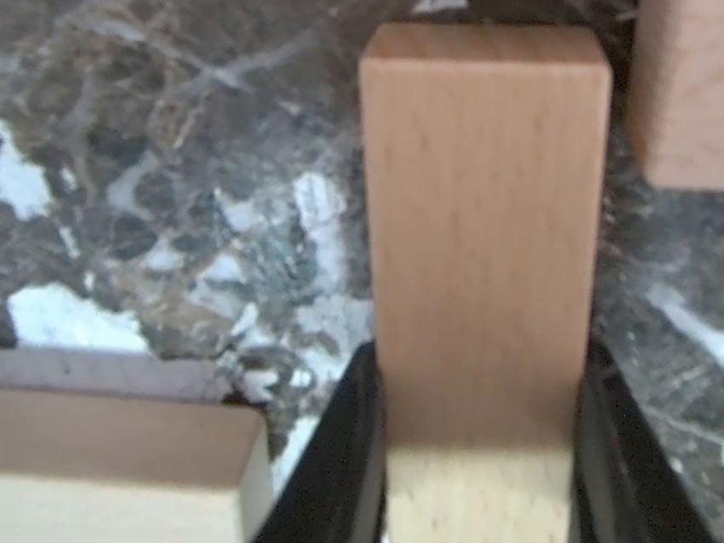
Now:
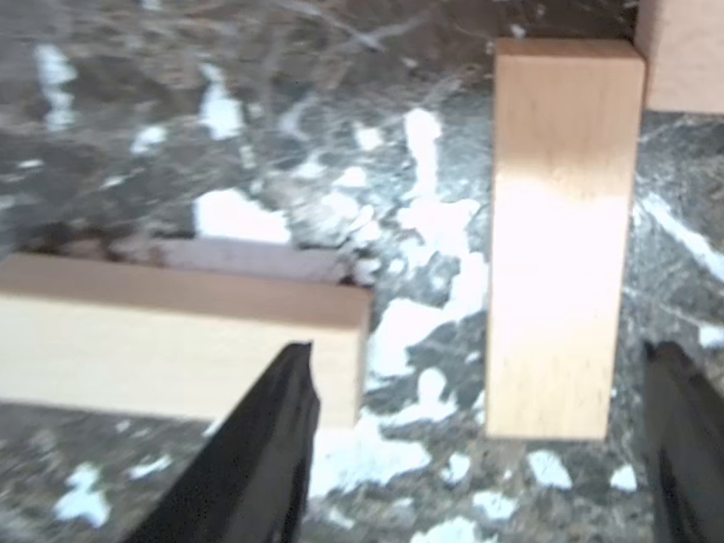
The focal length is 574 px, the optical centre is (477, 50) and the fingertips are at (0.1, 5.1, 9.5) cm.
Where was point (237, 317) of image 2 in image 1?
[60, 475]
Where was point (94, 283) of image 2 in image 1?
out of view
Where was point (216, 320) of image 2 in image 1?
[30, 479]
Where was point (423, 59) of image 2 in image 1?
[310, 102]
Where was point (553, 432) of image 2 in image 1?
out of view
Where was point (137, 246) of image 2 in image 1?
out of view
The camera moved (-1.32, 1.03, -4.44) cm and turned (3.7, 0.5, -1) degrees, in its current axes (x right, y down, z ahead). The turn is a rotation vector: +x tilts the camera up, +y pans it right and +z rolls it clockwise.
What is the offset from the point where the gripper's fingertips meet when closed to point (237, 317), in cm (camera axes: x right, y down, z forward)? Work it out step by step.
In image 1: (60, 475)
Lens distortion: small
With the camera's turn undone = (60, 475) rotated by (-3.7, -0.5, 1) degrees = (22, 531)
Parallax in x = 22 − 237 = -215 px
Pixels from centre = 22 − 477 = -455 px
Depth = (focal length × move right − pixels from centre × move ahead) ÷ parallax = (574 × (-1.32) − (-455) × (-4.44)) ÷ (-215) = (-757.68 − 2020.2) ÷ (-215) = -2777.88 ÷ (-215) = 12.9 cm
Right of the camera ≈ -5.4 cm
Down from the camera ≈ 5.6 cm
From the fingertips = (right, down, depth) − fingertips = (-5.4, 5.6, 12.9) − (0.1, 5.1, 9.5) = (-5.5, 0.5, 3.4) cm
Between the fingers? no
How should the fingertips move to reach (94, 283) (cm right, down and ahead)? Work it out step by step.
In image 1: out of view, so can't triangulate
Depth by eye ≈ 13.3 cm
Right of the camera ≈ -8.9 cm
Down from the camera ≈ 5.1 cm
From the fingertips = (right, down, depth) − fingertips = (-8.9, 5.1, 13.3) − (0.1, 5.1, 9.5) = (-9.0, 0.0, 3.8) cm
Between the fingers? no
